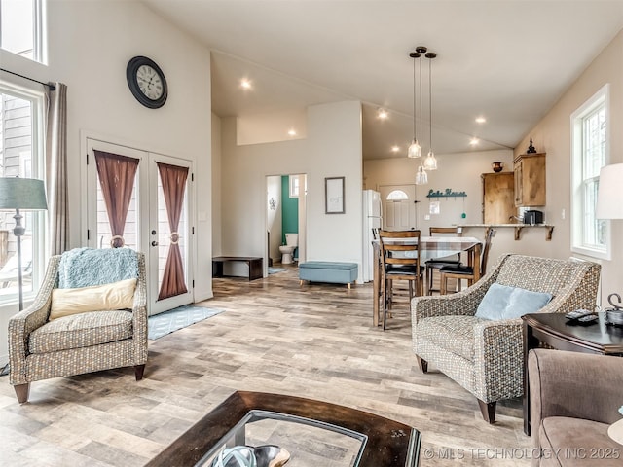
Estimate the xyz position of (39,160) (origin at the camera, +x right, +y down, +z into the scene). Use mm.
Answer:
(-2372, -641, 3010)

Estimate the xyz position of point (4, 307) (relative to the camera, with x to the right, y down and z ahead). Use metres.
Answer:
(-2.45, 0.59, 2.76)

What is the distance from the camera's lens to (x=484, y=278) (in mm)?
2629

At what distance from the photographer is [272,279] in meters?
6.86

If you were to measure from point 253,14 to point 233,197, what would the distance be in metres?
3.99

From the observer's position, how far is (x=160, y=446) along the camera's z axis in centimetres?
172

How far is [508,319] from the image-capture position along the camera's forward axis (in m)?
2.01

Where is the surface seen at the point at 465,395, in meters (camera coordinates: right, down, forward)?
(0.99, 1.04, 2.21)

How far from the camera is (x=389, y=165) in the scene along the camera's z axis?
30.2 ft

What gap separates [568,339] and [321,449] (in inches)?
48.7

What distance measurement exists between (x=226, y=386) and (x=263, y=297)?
9.30 ft

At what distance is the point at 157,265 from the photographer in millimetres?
4289

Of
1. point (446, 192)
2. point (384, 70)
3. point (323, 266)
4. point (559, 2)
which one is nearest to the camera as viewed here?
point (559, 2)

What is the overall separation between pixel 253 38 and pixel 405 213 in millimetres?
5955

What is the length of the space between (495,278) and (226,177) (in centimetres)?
591

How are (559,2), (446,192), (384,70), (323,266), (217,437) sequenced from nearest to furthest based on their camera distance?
(217,437) → (559,2) → (384,70) → (323,266) → (446,192)

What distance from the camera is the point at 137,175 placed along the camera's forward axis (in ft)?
13.1

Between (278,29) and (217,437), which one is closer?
(217,437)

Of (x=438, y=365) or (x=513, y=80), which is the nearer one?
(x=438, y=365)

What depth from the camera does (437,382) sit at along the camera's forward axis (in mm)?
2379

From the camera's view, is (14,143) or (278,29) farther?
(278,29)

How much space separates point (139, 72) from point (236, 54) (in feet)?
5.39

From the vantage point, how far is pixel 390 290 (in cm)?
421
